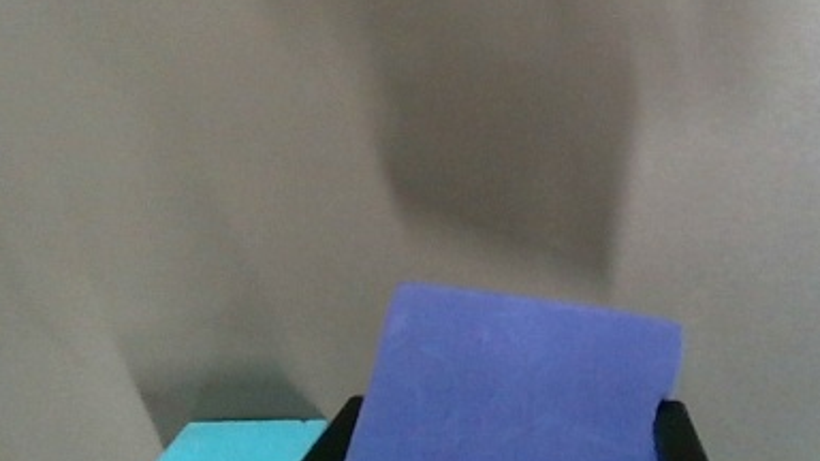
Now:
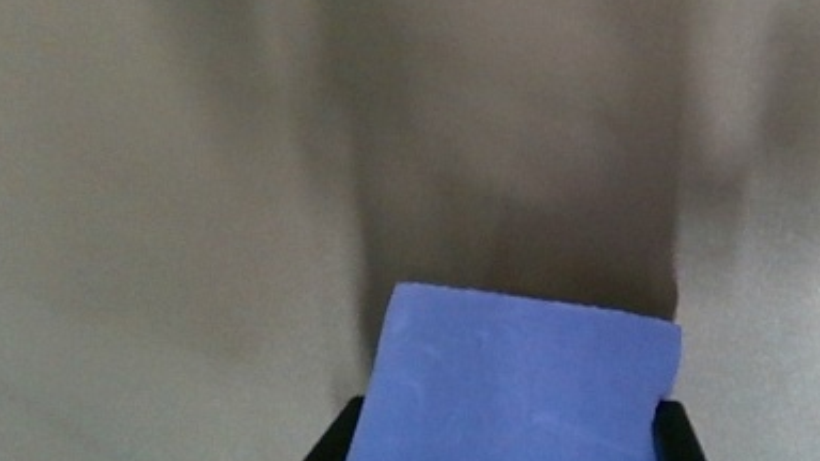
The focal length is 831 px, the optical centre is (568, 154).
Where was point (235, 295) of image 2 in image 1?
[47, 296]
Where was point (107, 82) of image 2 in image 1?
out of view
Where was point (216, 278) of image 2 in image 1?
[33, 287]
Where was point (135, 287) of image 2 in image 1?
out of view
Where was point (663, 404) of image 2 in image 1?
on the gripper
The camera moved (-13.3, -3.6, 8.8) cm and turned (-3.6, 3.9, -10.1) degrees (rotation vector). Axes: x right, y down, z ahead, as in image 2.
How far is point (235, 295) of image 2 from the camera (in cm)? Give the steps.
In image 1: (47, 296)
Lens distortion: small
Corrected for the turn = (47, 296) rotated by (3.6, -3.9, 10.1) degrees = (-45, 146)
Parallax in x = -45 - 235 = -280 px
Pixels from centre = -45 - 568 = -613 px
Depth = (focal length * move right - pixels from centre * move ahead) / parallax = (831 * (-13.3) - (-613) * 8.8) / (-280) = (-11052.3 - (-5394.4)) / (-280) = -5657.9 / (-280) = 20.2 cm
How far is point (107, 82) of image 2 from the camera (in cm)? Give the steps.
In image 1: out of view, so can't triangulate
Estimated depth: about 18.0 cm
